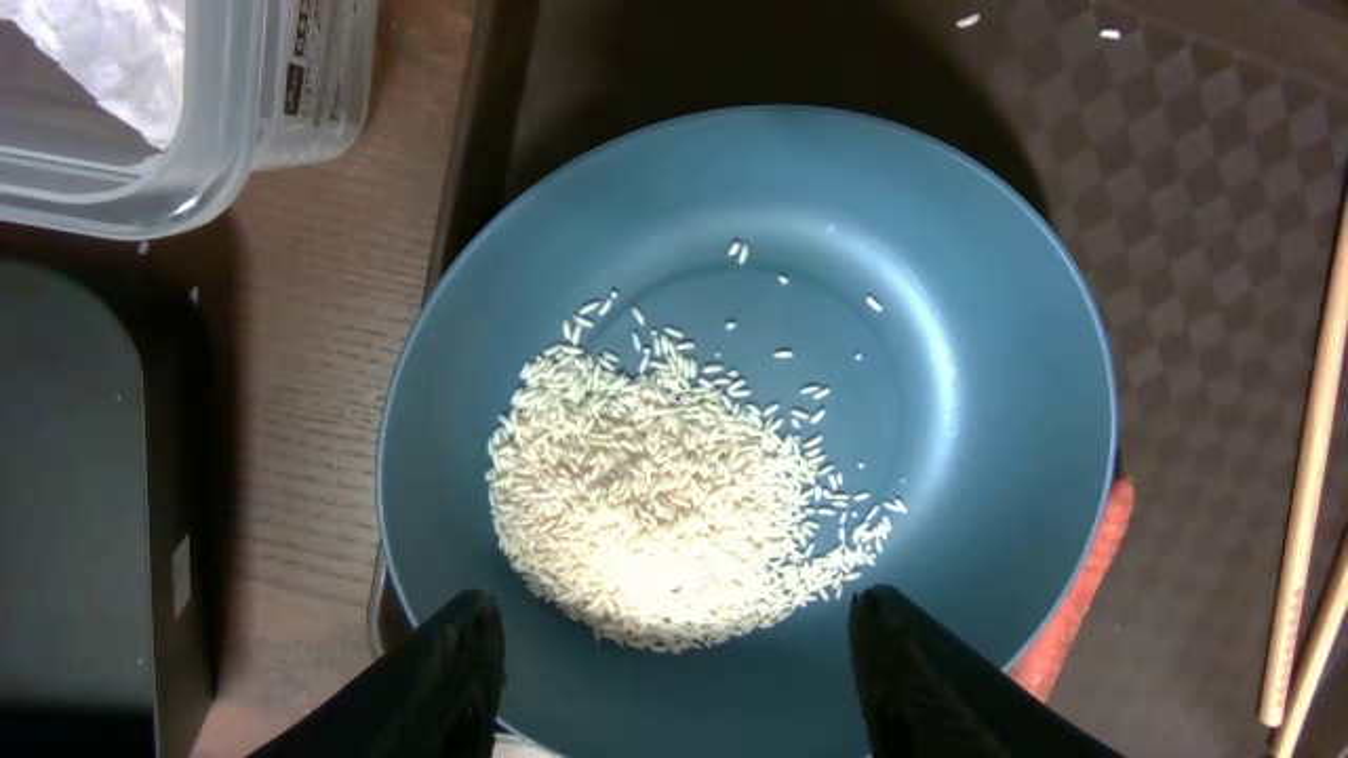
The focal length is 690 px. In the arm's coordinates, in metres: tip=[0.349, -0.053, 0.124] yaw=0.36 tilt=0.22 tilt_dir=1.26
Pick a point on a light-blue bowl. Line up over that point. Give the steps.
Light-blue bowl: pixel (972, 403)
Spot straight below the gripper: (622, 375)
Gap right in the picture ≈ 0.112 m
Gap up in the picture ≈ -0.010 m
Picture right, in the arm's axes = (cos(yaw), sin(yaw)) = (cos(0.36), sin(0.36)) = (0.936, 0.352)
Picture up, in the arm's axes = (-sin(yaw), cos(yaw)) = (-0.352, 0.936)
Move = gap right · picture right + gap up · picture up = 0.112 · (0.936, 0.352) + (-0.010) · (-0.352, 0.936) = (0.108, 0.030) m
New position = tip + move = (0.349, -0.053) + (0.108, 0.030) = (0.457, -0.023) m
Length of the move = √(0.108² + 0.030²) = 0.112 m
Already lined up (within 0.02 m)? 0.112 ≥ 0.02, so no
